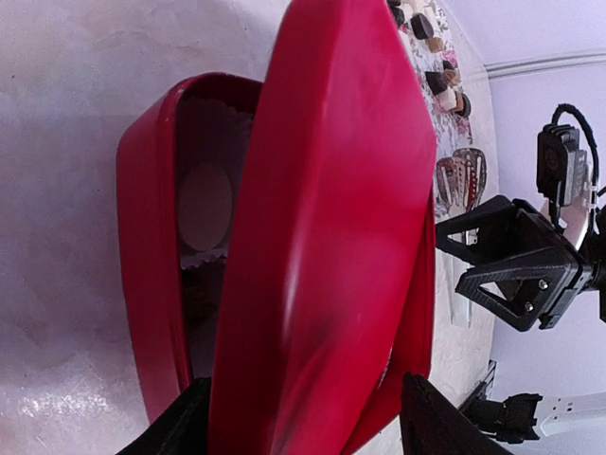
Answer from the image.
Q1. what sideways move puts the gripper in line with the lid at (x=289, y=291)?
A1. left 4 mm

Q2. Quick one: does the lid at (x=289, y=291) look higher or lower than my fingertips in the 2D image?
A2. higher

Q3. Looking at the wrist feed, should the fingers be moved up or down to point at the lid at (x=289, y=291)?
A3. up

